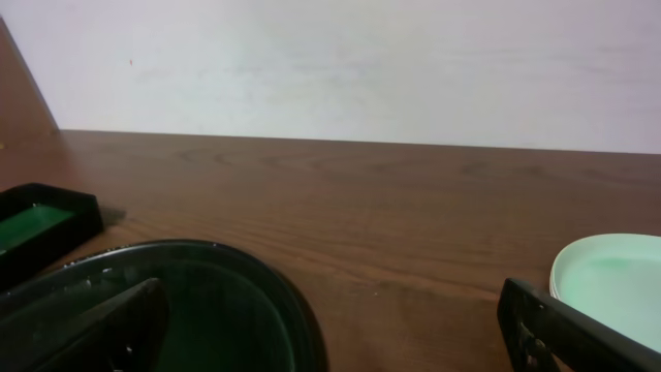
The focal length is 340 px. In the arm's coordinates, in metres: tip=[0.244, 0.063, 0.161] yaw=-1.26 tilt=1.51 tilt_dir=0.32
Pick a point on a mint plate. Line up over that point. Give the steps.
Mint plate: pixel (609, 284)
Going straight down, the gripper lands: below the image
Error right in the image ≈ 0.225 m
Error up in the image ≈ 0.149 m
Image right, in the arm's axes = (cos(yaw), sin(yaw)) = (cos(-1.26), sin(-1.26)) = (0.306, -0.952)
Image up, in the arm's axes = (-sin(yaw), cos(yaw)) = (0.952, 0.306)
Move = error right · image right + error up · image up = 0.225 · (0.306, -0.952) + 0.149 · (0.952, 0.306) = (0.211, -0.169) m
New position = tip + move = (0.244, 0.063) + (0.211, -0.169) = (0.455, -0.106) m
Distance to move = √(0.211² + (-0.169)²) = 0.270 m
Lined up before the move (within 0.02 m)? 0.270 ≥ 0.02, so no
